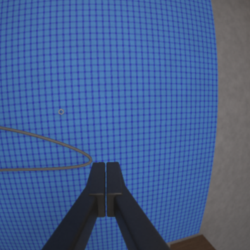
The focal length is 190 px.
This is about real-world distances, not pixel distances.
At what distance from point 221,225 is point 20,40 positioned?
2195mm

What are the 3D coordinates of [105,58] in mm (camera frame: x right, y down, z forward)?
(-34, -123, 347)

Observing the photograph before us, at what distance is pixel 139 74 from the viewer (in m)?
0.37

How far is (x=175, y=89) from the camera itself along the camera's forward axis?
392 mm

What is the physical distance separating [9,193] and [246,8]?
2.08 meters

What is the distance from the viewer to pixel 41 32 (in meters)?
0.31

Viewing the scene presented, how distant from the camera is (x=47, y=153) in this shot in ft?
1.15

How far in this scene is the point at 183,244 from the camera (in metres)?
1.53

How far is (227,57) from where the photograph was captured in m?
1.34

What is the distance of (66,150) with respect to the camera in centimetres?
35.8

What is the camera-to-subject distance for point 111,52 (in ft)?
1.14

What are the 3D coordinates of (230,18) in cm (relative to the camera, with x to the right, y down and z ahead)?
(88.9, -88.9, 129.1)

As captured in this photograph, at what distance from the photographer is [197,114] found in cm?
41.7

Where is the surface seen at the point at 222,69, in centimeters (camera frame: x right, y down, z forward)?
(76.1, -42.8, 134.3)
